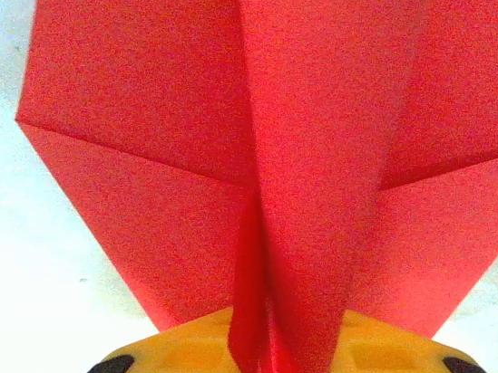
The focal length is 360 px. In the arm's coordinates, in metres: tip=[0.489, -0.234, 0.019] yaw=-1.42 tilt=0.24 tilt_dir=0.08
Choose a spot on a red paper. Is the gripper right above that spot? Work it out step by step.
Red paper: at (184, 100)
Going straight down, the gripper lands at: (287, 319)
Offset right in the image ≈ -0.022 m
Offset up in the image ≈ 0.056 m
Image right, in the arm's axes = (cos(yaw), sin(yaw)) = (cos(-1.42), sin(-1.42)) = (0.150, -0.989)
Image up, in the arm's axes = (-sin(yaw), cos(yaw)) = (0.989, 0.150)
Move = offset right * image right + offset up * image up = -0.022 * (0.150, -0.989) + 0.056 * (0.989, 0.150) = (0.052, 0.030) m
Target = tip + move = (0.489, -0.234) + (0.052, 0.030) = (0.541, -0.204) m
Distance to move = sqrt(0.052^2 + 0.030^2) = 0.060 m
Lined up (within 0.02 m)? 0.060 >= 0.02, so no
